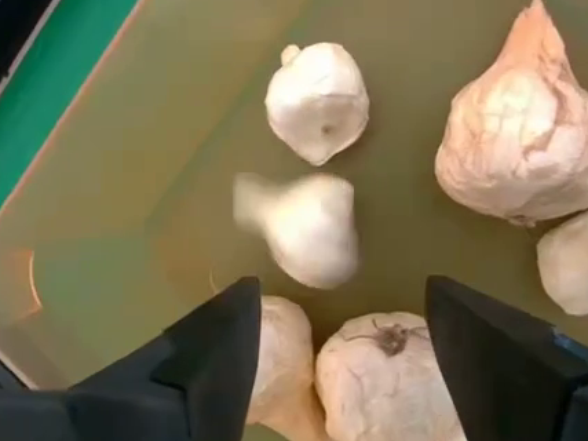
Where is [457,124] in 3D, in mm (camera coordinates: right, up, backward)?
(46, 27, -124)

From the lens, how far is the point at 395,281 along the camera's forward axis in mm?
167

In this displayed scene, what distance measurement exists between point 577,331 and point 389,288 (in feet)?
0.223

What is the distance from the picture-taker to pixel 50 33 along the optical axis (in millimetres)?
196

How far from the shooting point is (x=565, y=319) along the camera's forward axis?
15.5cm

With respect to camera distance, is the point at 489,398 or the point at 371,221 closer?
the point at 489,398

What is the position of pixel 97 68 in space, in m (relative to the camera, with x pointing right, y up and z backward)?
(-0.053, 0.041, -0.122)

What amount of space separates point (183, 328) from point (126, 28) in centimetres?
8.5

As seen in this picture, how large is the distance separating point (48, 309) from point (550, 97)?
6.51 inches

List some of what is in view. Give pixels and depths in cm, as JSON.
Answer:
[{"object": "garlic bulb", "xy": [306, 229], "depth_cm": 14.1}]

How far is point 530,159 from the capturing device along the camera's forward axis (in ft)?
0.369

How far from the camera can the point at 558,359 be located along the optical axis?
64 millimetres

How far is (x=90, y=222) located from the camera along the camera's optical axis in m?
0.166

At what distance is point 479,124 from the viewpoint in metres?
0.118

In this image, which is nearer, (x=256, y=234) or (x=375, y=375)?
(x=375, y=375)

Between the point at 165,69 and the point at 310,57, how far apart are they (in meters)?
0.045

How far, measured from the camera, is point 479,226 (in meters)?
0.159

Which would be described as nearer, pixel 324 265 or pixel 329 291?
pixel 324 265
